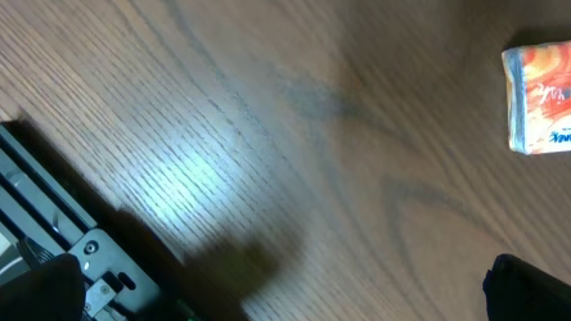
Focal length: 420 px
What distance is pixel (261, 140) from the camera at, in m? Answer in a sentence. In camera coordinates, pixel (261, 140) has a depth of 0.315 m.
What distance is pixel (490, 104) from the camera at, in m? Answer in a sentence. In camera coordinates, pixel (490, 104) has a depth of 0.304 m.
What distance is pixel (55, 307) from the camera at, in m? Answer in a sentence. In camera coordinates, pixel (55, 307) has a depth of 0.086 m.
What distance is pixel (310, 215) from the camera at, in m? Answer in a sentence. In camera coordinates, pixel (310, 215) has a depth of 0.321 m.
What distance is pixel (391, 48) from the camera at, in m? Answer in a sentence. In camera coordinates, pixel (391, 48) has a depth of 0.301 m.
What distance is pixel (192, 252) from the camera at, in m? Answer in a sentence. In camera coordinates, pixel (192, 252) has a depth of 0.329 m.
